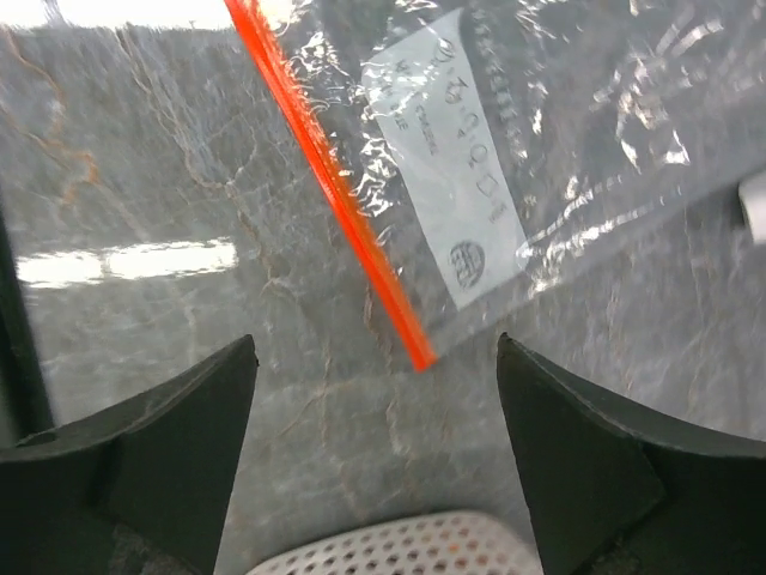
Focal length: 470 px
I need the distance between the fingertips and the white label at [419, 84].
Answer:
Straight-line range from the fingertips to the white label at [419, 84]: 146 mm.
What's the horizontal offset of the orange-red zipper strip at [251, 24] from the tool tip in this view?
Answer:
Seen from the wrist camera, the orange-red zipper strip at [251, 24] is offset from the fingertips by 55 mm to the left.
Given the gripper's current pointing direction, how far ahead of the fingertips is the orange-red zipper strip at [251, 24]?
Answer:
In the pointing direction, the distance still to close between the jaws and the orange-red zipper strip at [251, 24] is 145 mm.
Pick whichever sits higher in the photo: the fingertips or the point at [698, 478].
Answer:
In the photo, the fingertips appear higher than the point at [698, 478].
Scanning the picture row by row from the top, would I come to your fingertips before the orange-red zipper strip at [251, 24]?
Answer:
No.
